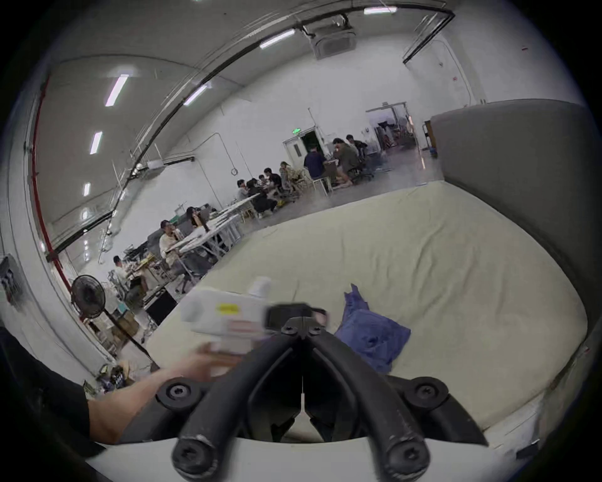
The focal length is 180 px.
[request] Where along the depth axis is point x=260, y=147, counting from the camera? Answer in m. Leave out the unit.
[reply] 6.776
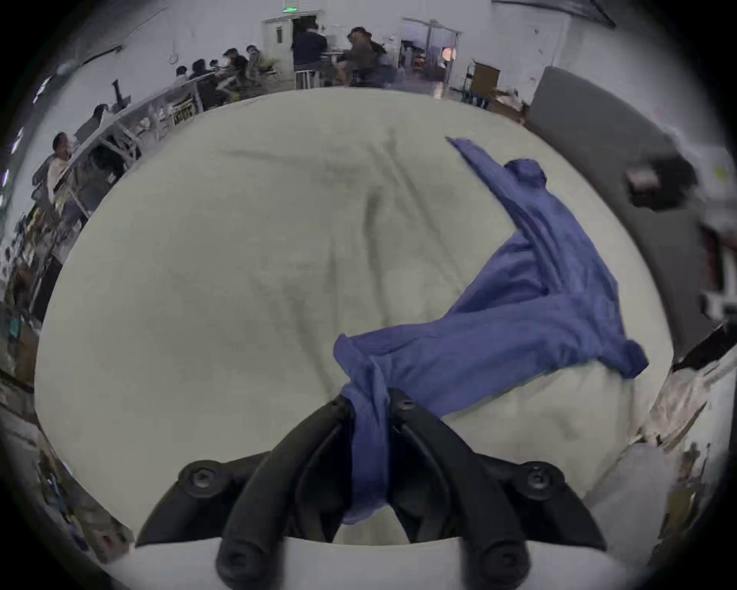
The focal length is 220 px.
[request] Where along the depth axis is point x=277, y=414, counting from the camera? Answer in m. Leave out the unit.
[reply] 0.146
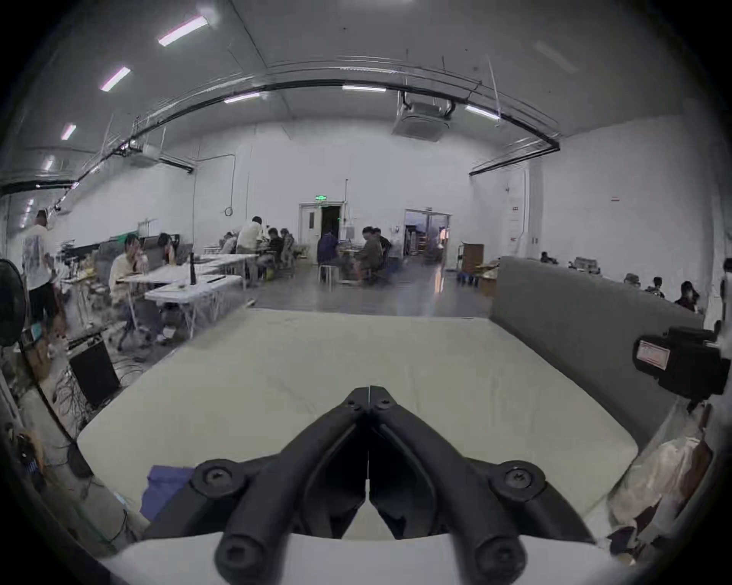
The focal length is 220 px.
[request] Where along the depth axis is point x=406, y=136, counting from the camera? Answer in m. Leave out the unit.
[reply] 3.730
